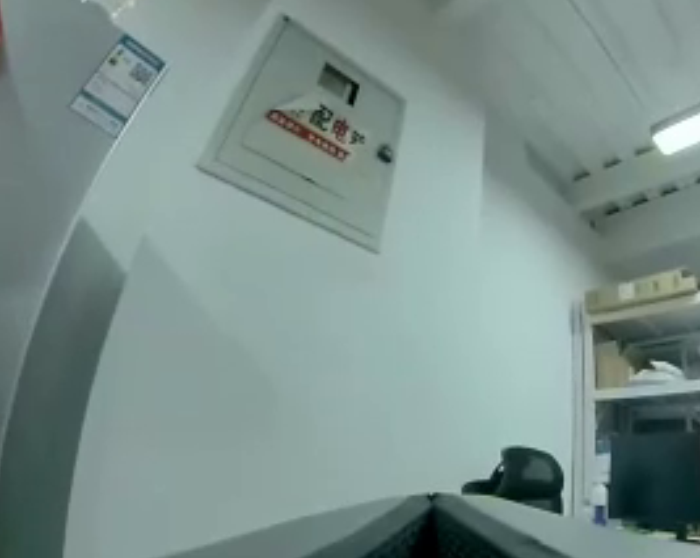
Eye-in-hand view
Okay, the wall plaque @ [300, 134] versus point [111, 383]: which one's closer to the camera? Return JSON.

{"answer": "point [111, 383]"}

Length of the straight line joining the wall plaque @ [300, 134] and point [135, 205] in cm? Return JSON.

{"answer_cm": 43.2}

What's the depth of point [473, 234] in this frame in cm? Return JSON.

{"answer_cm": 128.5}

